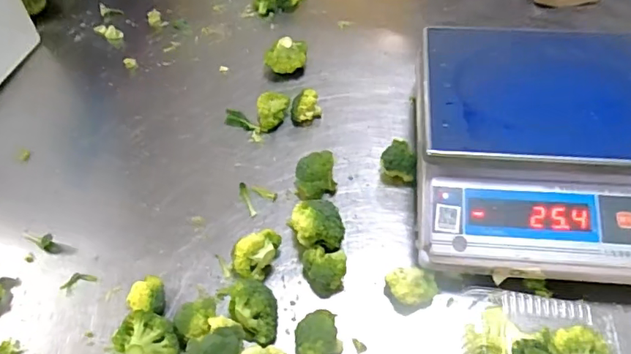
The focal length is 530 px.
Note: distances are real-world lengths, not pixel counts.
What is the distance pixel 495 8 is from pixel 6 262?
2.485 ft

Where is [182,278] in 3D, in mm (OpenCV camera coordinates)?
(-146, 112, 584)

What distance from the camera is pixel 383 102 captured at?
73.3cm

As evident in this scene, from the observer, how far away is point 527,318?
1.598ft

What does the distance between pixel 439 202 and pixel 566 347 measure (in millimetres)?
175

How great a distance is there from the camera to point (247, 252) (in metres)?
0.553

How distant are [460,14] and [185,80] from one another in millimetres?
416

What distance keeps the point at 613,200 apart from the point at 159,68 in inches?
24.40

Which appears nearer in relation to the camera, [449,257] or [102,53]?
[449,257]

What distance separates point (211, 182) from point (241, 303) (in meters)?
0.187

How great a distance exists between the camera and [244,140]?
699 mm

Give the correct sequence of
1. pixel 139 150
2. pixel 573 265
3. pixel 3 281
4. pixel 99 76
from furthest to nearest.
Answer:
pixel 99 76 > pixel 139 150 > pixel 3 281 > pixel 573 265

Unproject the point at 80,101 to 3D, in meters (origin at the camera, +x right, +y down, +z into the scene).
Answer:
(-0.330, -0.106, 0.743)

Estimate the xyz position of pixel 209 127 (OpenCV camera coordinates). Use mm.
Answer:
(-141, -66, 706)

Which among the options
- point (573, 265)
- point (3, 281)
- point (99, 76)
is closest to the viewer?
point (573, 265)

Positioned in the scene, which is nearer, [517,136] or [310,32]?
[517,136]

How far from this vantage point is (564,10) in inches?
32.69

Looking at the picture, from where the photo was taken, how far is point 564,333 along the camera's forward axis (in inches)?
17.77

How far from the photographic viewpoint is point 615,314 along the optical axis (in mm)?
531

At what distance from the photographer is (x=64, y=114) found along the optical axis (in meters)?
0.728

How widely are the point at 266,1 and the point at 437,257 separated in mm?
514

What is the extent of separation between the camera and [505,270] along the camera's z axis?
53.1cm

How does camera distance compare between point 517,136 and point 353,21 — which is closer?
point 517,136
